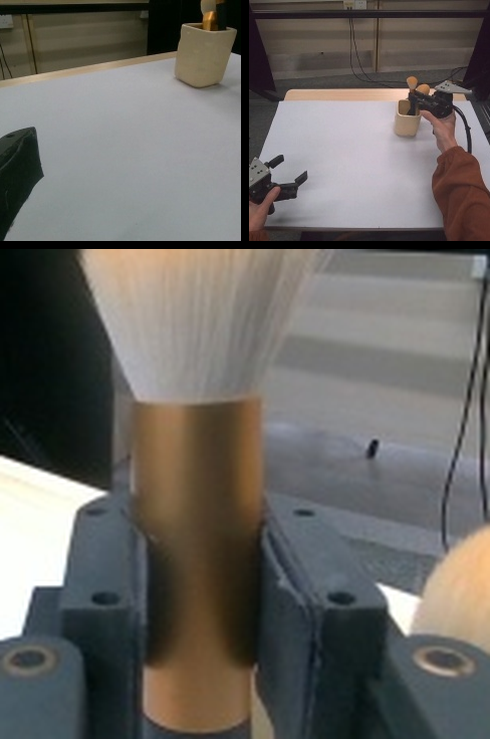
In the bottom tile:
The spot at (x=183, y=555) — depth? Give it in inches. About 3.5 in from the camera.
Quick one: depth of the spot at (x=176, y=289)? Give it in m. 0.077 m.
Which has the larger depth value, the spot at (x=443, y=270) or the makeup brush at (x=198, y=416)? I think the spot at (x=443, y=270).
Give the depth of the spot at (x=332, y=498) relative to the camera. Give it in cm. Its depth is about 177.4 cm.
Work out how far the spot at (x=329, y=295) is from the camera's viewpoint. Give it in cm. Approximately 140.6 cm.
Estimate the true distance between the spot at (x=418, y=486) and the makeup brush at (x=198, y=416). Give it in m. Looks like 1.764 m.
